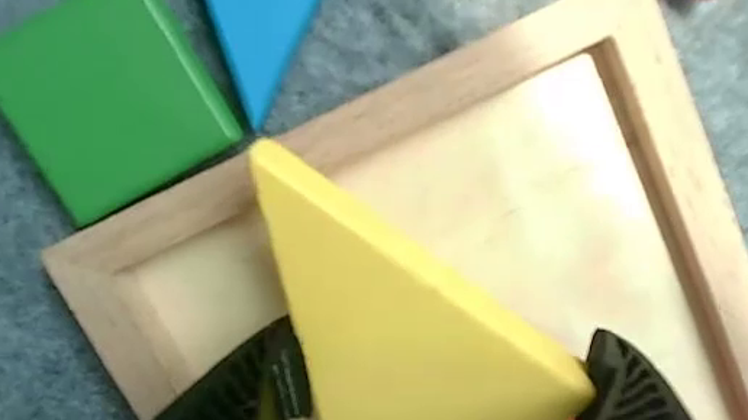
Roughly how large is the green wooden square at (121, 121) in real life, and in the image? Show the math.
Physical span ≈ 3.4 cm
Opposite edges: (52, 9), (160, 184)
Span in the image = √((160 − 52)² + (184 − 9)²) = 206 px
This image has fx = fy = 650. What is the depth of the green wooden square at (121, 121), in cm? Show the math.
Depth = focal length × physical span / span in the image = 650 × 3.4 / 206 = 10.7 cm
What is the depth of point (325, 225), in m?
0.10
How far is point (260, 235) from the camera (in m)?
0.12
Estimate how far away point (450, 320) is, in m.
0.10
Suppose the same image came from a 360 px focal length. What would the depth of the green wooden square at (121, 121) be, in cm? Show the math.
Depth = focal length × physical span / span in the image = 360 × 3.4 / 206 = 5.9 cm
